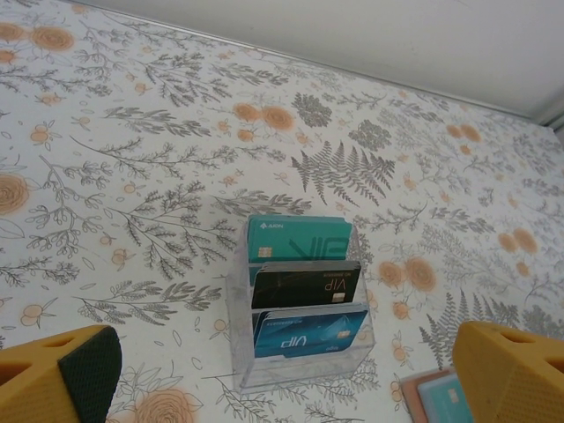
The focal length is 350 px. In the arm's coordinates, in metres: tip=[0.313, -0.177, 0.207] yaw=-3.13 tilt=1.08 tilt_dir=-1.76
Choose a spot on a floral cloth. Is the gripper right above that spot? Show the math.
Floral cloth: pixel (147, 136)
Where the gripper would land: (191, 407)
Gap right in the image ≈ -0.078 m
Gap up in the image ≈ 0.242 m
Image right, in the arm's axes = (cos(yaw), sin(yaw)) = (cos(-3.13), sin(-3.13)) = (-1.000, -0.012)
Image up, in the arm's axes = (-sin(yaw), cos(yaw)) = (0.012, -1.000)
Move = gap right × image right + gap up × image up = -0.078 × (-1.000, -0.012) + 0.242 × (0.012, -1.000) = (0.081, -0.241) m
Target = tip + move = (0.313, -0.177) + (0.081, -0.241) = (0.394, -0.418) m
Length of the move = √(0.081² + (-0.241)²) = 0.254 m
Lined up (within 0.02 m)? 0.254 ≥ 0.02, so no
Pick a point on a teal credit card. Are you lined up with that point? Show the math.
Teal credit card: pixel (443, 398)
Where the gripper would land: (191, 407)
Gap right in the image ≈ 0.221 m
Gap up in the image ≈ 0.010 m
Image right, in the arm's axes = (cos(yaw), sin(yaw)) = (cos(-3.13), sin(-3.13)) = (-1.000, -0.012)
Image up, in the arm's axes = (-sin(yaw), cos(yaw)) = (0.012, -1.000)
Move = gap right × image right + gap up × image up = 0.221 × (-1.000, -0.012) + 0.010 × (0.012, -1.000) = (-0.221, -0.013) m
Target = tip + move = (0.313, -0.177) + (-0.221, -0.013) = (0.092, -0.190) m
Length of the move = √((-0.221)² + (-0.013)²) = 0.221 m
Lined up (within 0.02 m)? 0.221 ≥ 0.02, so no
